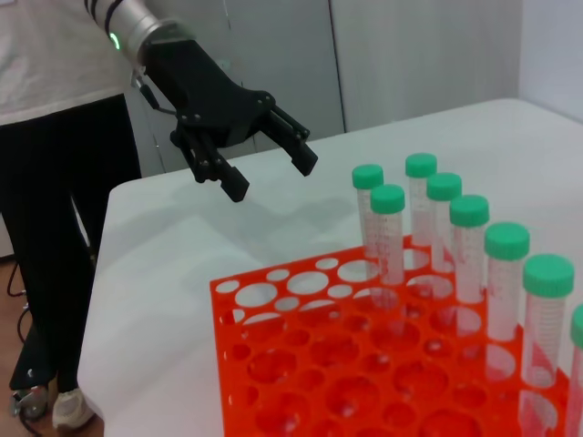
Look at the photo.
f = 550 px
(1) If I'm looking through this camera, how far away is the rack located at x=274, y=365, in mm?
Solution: 318 mm.
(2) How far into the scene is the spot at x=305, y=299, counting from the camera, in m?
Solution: 0.360 m.
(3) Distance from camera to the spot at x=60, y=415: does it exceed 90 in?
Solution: No.
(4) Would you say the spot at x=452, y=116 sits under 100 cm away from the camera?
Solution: Yes.
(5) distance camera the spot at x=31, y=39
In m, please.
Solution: 1.044 m.
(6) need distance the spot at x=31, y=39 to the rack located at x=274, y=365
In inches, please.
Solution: 38.2 in.
